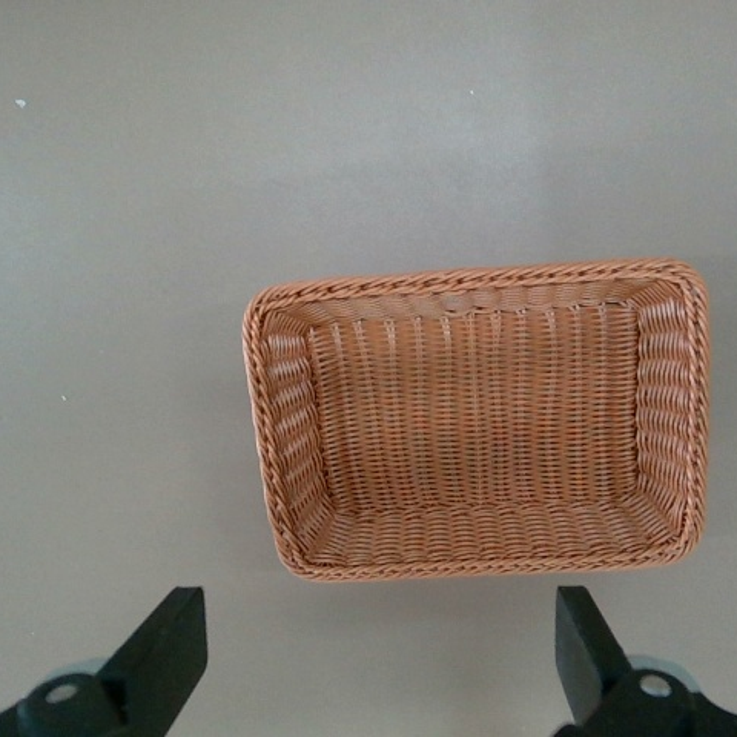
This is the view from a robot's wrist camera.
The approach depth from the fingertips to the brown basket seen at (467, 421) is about 13.4 inches.
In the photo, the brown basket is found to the right of the gripper.
